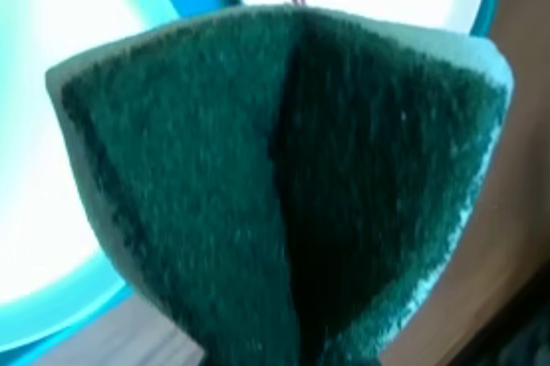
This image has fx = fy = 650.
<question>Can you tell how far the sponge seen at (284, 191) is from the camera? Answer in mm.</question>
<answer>The sponge seen at (284, 191) sits about 73 mm away.</answer>
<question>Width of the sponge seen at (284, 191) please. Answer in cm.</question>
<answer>That'd be about 4.6 cm.</answer>
